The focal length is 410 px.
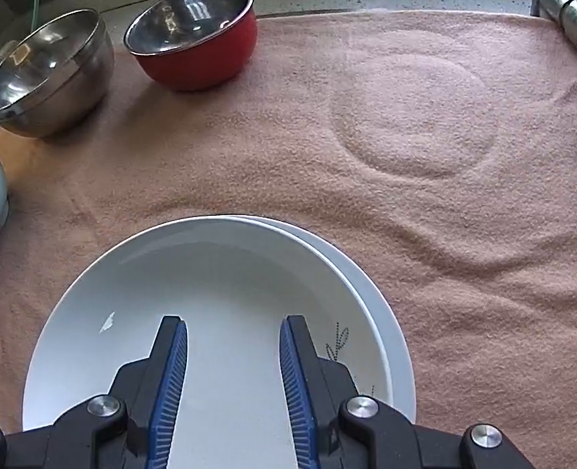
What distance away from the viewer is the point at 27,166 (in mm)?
335

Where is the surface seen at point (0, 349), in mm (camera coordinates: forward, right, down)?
(249, -215, 91)

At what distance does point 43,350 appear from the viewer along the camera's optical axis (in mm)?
184

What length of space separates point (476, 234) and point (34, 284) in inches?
11.97

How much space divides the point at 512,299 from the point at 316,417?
0.540ft

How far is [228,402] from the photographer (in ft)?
0.640

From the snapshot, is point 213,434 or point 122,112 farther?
point 122,112

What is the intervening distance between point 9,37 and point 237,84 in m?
0.553

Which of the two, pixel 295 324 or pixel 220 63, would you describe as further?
pixel 220 63

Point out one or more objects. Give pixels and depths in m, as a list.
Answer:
- peach towel (532, 226): 0.210 m

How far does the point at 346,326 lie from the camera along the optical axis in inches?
6.54

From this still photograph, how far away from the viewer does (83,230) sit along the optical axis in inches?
11.04

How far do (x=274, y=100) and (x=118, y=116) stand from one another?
143 millimetres

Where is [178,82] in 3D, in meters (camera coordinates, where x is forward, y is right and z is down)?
(0.297, -0.083, -0.118)

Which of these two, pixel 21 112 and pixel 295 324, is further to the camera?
pixel 21 112

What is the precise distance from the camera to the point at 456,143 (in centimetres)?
24.5

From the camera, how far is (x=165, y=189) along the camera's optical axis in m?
0.277

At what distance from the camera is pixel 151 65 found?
0.919 ft
